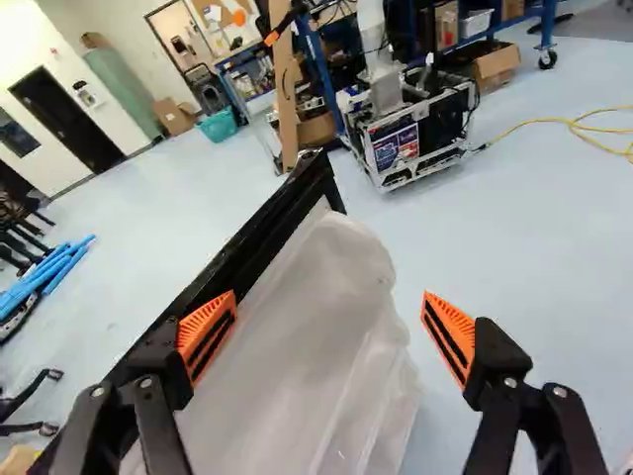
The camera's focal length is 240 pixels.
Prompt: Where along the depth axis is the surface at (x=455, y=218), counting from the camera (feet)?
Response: around 3.8 feet

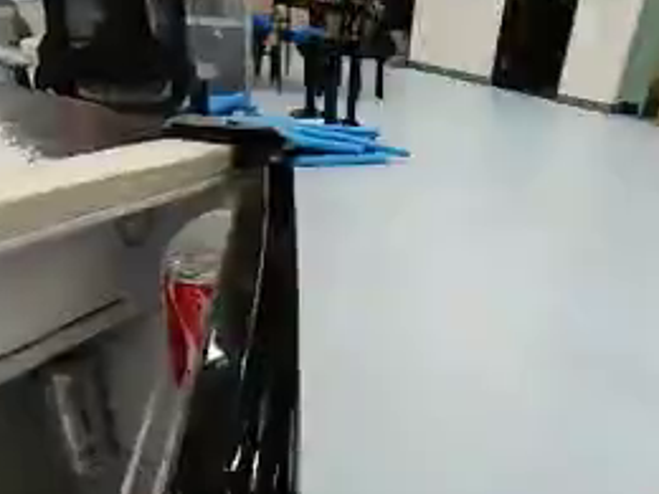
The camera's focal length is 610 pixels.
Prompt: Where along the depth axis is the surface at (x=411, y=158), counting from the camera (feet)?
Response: around 13.3 feet

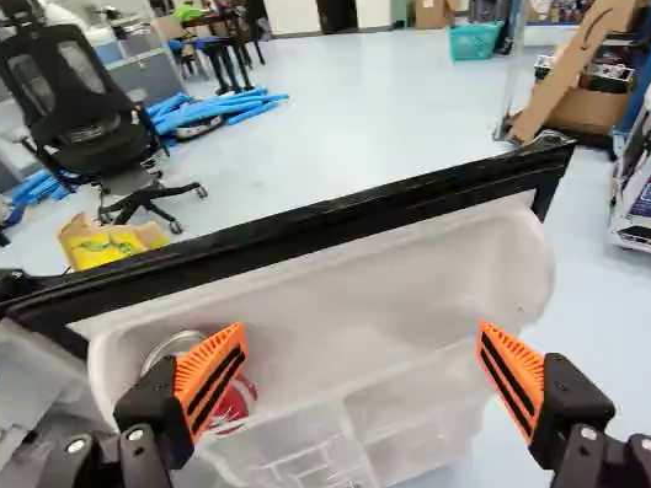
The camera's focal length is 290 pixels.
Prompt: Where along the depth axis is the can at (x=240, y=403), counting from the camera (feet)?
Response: around 0.9 feet

